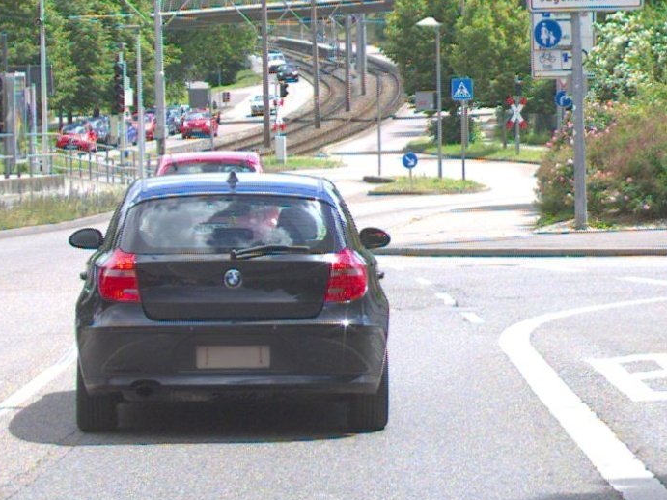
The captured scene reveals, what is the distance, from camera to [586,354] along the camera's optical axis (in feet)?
78.6

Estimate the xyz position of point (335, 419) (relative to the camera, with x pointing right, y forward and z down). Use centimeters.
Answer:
(1, 1880, 96)

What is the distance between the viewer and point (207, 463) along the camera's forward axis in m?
16.2

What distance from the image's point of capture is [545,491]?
15013 millimetres

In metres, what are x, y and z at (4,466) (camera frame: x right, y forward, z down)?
(-1.59, 16.02, 1.04)

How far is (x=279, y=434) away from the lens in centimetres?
1788

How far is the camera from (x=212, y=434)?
58.8 feet

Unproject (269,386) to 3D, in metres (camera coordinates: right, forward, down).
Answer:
(-0.33, 16.99, 0.70)

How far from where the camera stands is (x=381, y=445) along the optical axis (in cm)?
1728

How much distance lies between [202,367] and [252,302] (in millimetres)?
547

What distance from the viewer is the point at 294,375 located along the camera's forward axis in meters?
17.0

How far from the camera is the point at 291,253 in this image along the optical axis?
17.1 meters

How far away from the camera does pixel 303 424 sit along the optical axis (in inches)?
735
